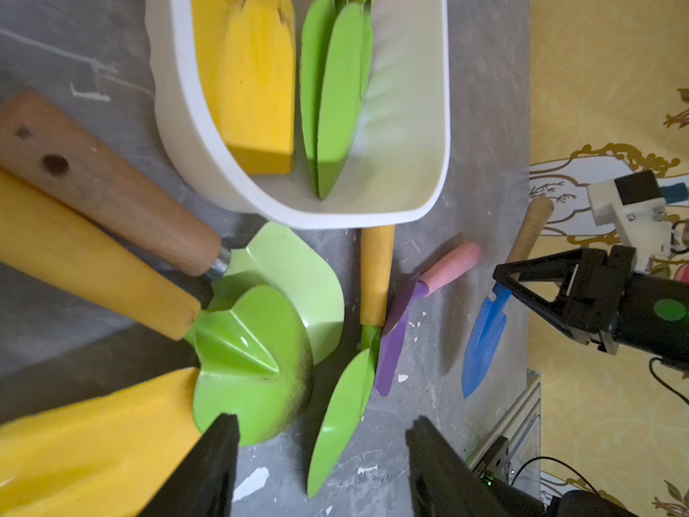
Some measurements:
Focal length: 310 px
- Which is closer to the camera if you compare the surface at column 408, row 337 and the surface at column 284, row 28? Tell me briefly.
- The nearer one is the surface at column 284, row 28.
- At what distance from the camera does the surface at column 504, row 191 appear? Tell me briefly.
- 47.7 centimetres.
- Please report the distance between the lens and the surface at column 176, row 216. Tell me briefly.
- Looks like 11.8 centimetres.
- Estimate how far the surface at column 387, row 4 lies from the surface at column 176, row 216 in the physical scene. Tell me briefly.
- About 19.4 centimetres apart.
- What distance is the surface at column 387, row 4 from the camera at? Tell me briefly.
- It's about 21.0 centimetres away.
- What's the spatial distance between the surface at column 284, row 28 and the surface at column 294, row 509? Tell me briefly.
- approx 25.9 centimetres
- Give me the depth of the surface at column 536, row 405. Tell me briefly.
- I'd estimate 62.0 centimetres.
